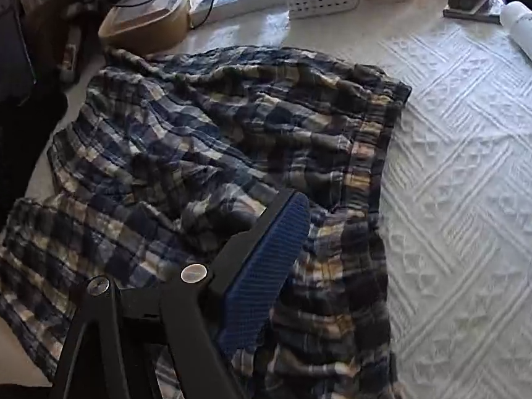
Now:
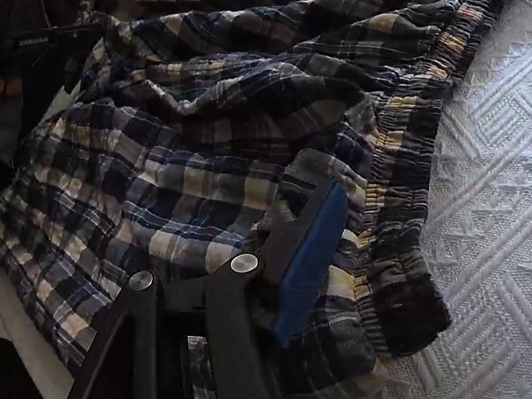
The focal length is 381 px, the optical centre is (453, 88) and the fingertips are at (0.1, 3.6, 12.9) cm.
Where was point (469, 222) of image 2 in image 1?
[452, 177]
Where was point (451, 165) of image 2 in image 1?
[434, 146]
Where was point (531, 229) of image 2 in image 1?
[491, 176]
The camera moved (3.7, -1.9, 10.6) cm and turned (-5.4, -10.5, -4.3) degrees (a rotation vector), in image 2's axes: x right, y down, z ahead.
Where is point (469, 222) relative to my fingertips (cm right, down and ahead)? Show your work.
In image 1: (452, 177)
Lens distortion: small
Without the rotation = (452, 177) rotated by (5.4, 10.5, 4.3) degrees = (517, 143)
Disparity in y = 143 - 222 = -79 px
Pixels from centre = 143 - 88 = 55 px
Depth = (focal length × move down - pixels from centre × move ahead) / disparity = (381 × (-1.9) - 55 × 10.6) / (-79) = (-723.9 - 583) / (-79) = -1306.9 / (-79) = 16.5 cm
Right of the camera ≈ 0.8 cm
Down from the camera ≈ 6.1 cm
From the fingertips = (right, down, depth) - fingertips = (0.8, 6.1, 16.5) - (0.1, 3.6, 12.9) = (0.7, 2.5, 3.6) cm
Would closing now pinch that exact spot? no
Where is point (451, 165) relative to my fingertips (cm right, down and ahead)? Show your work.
In image 1: (434, 146)
Lens distortion: small
Without the rotation = (434, 146) rotated by (5.4, 10.5, 4.3) degrees = (501, 111)
Disparity in y = 111 - 165 = -54 px
Pixels from centre = 111 - 88 = 23 px
Depth = (focal length × move down - pixels from centre × move ahead) / disparity = (381 × (-1.9) - 23 × 10.6) / (-54) = (-723.9 - 243.8) / (-54) = -967.7 / (-54) = 17.9 cm
Right of the camera = (x - centre x) × depth / focal length = (451 - 453) × 17.9 / 381 = -0.1 cm
Down from the camera = (y - centre y) × depth / focal length = (165 - 88) × 17.9 / 381 = 3.6 cm
From the fingertips = (right, down, depth) - fingertips = (-0.1, 3.6, 17.9) - (0.1, 3.6, 12.9) = (-0.2, 0.0, 5.0) cm
Would closing now pinch that exact spot? no
